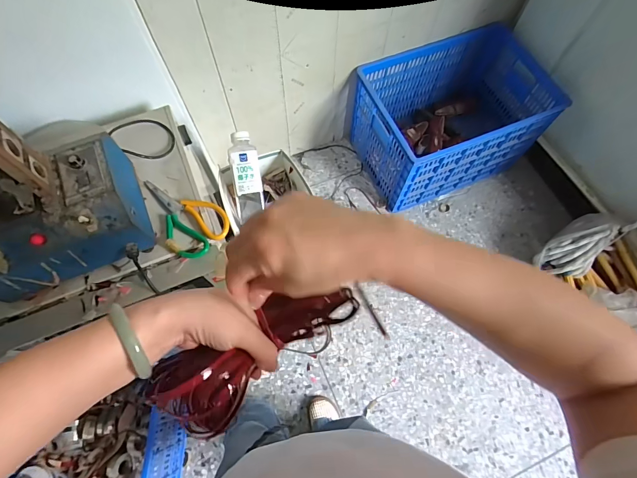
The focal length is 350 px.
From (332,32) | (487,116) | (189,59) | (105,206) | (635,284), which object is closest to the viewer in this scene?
(105,206)

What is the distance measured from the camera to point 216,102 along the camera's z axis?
3.929ft

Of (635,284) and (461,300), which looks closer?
(461,300)

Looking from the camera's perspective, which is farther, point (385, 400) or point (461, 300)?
point (385, 400)

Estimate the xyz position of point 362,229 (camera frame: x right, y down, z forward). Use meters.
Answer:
(0.029, -0.006, 0.236)

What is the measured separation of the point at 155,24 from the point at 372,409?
1.378 m

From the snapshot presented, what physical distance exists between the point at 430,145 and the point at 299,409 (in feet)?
4.034

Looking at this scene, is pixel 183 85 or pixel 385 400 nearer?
pixel 183 85

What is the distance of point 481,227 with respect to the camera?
5.011 ft

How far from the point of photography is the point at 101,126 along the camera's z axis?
0.724 meters

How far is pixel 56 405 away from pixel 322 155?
1.507 metres

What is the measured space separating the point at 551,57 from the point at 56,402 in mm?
1782

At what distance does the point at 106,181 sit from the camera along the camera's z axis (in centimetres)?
51.8

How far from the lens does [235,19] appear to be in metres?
0.988

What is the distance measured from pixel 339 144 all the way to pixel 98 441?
148.1 cm

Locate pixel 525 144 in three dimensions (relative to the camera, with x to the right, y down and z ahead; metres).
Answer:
(0.838, -0.383, 1.421)

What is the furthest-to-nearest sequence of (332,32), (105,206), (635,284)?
(635,284) → (332,32) → (105,206)

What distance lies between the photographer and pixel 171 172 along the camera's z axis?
68.3 centimetres

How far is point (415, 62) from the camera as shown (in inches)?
57.02

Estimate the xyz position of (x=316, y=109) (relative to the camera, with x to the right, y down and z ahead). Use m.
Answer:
(-0.010, -0.537, 1.460)

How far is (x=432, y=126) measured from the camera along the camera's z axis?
1.588m

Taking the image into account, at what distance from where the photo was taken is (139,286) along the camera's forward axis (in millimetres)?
596

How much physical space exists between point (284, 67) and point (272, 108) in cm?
16.8
